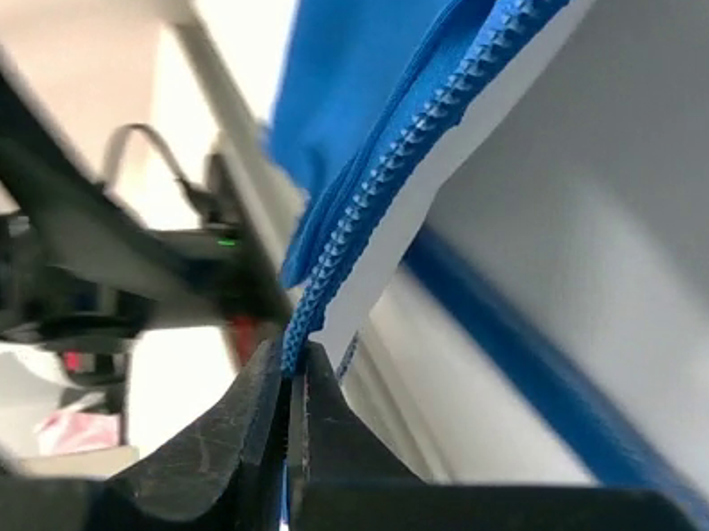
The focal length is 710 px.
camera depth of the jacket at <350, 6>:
286 millimeters.
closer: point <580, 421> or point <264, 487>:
Point <264, 487>.
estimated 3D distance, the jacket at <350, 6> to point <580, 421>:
186 millimeters.
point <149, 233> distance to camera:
200 millimeters.
